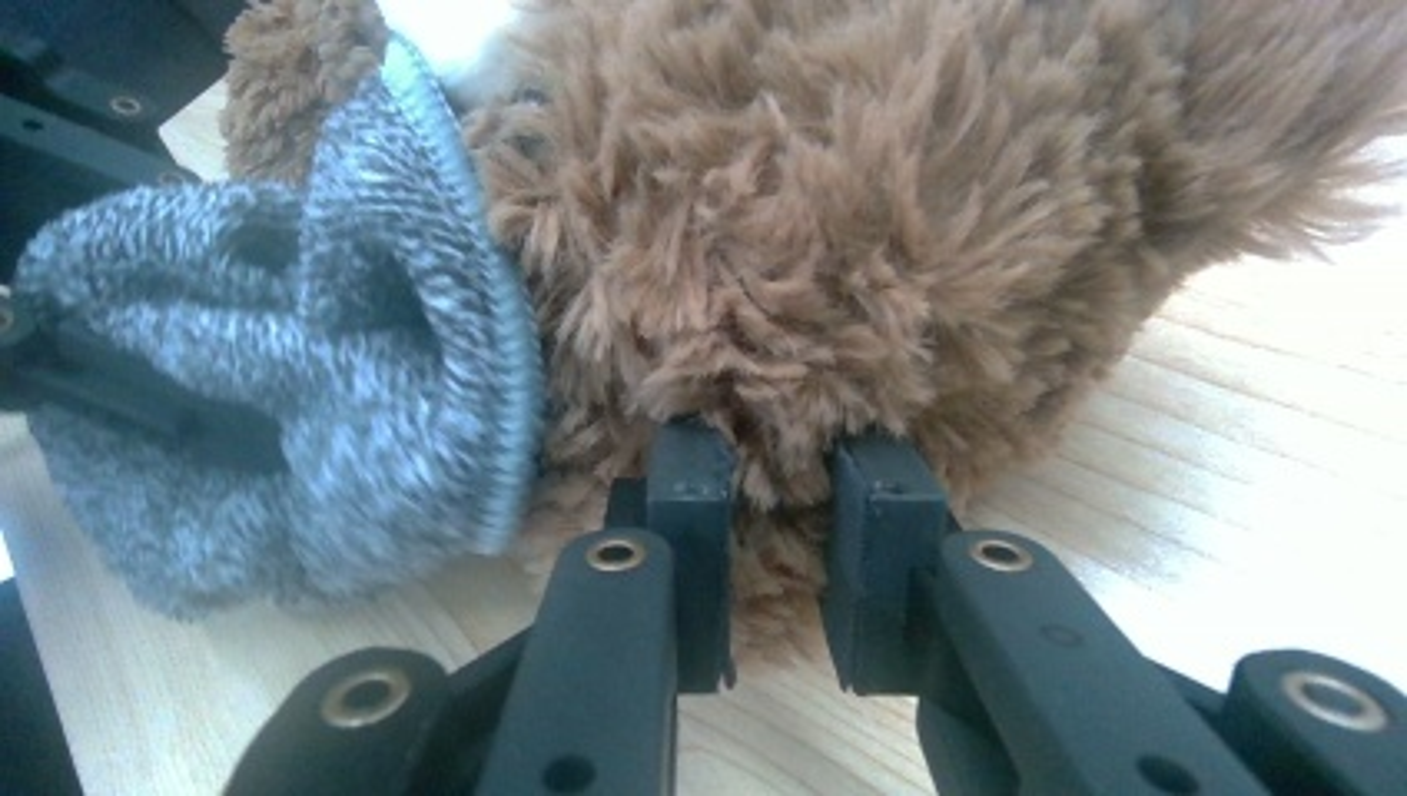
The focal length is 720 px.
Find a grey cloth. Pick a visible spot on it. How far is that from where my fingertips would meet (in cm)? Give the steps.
Where the fingertips would meet: at (759, 439), depth ≈ 11.2 cm
Grey cloth: at (323, 300), depth ≈ 10.9 cm
Ahead = object depth - fingertip depth = 10.9 - 11.2 = -0.3 cm
Right of the fingertips ≈ -6.6 cm
Down from the fingertips ≈ -2.1 cm
Total distance = √(ahead² + right² + down²) = √((-0.3)² + (-6.6)² + (-2.1)²) = 6.9 cm
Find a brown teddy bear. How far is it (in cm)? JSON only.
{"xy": [857, 210], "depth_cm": 8.0}
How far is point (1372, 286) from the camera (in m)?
0.143
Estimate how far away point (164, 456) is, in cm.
12.6
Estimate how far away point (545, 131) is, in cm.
8.7
